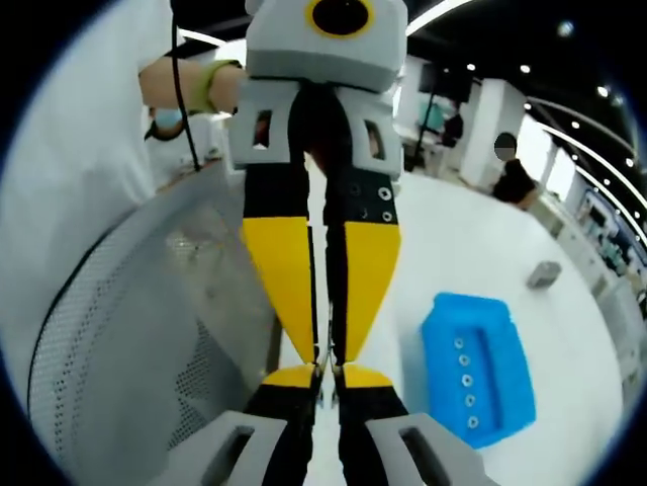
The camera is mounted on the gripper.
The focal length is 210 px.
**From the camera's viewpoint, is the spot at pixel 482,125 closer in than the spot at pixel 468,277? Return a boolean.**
false

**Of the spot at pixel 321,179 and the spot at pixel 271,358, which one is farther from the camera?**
the spot at pixel 321,179

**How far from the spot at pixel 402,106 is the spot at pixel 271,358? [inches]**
roughly 168.3 inches

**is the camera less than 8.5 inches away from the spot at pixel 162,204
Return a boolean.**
true

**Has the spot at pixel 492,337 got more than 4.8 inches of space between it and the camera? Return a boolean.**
true

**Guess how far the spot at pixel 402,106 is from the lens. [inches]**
roughly 119.0 inches

